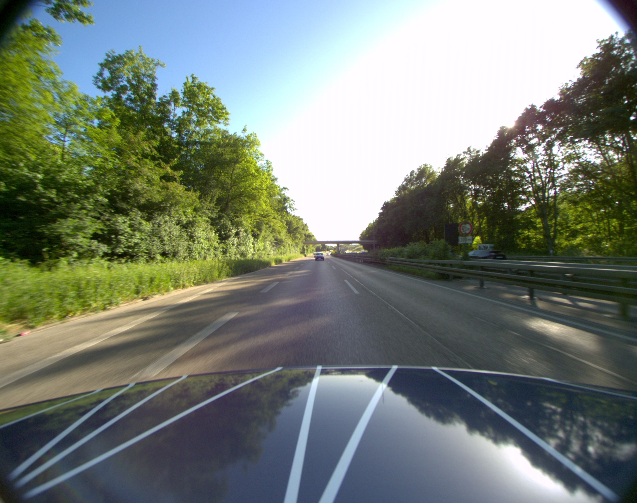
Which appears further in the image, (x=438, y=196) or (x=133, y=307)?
(x=438, y=196)

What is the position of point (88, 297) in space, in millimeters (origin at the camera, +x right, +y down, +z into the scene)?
(-6227, 1163, 6018)

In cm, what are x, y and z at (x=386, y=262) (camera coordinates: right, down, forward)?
(583, 75, 1959)

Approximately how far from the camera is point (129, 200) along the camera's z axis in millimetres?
11504

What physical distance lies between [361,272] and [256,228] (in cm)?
1715

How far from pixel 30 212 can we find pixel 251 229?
629 inches

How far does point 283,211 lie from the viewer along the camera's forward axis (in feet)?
145

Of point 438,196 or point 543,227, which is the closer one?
point 543,227

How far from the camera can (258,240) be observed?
3092cm

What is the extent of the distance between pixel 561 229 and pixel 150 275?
4295 centimetres

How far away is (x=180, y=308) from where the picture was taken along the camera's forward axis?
702cm

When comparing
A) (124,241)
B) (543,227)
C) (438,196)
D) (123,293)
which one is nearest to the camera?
(123,293)

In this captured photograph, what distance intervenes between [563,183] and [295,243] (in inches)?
2108

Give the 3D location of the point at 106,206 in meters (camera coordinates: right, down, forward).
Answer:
(-10.23, -2.28, 10.73)

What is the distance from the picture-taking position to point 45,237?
30.8 feet

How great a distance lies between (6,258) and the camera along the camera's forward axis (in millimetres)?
7858

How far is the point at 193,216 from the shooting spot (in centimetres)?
1702

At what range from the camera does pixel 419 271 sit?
42.4 feet

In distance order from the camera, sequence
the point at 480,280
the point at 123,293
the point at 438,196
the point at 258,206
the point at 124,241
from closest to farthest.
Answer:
the point at 123,293, the point at 480,280, the point at 124,241, the point at 258,206, the point at 438,196

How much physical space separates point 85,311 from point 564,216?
160 feet

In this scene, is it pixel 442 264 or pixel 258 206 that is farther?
pixel 258 206

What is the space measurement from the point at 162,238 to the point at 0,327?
922cm

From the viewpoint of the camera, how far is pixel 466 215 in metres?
38.4
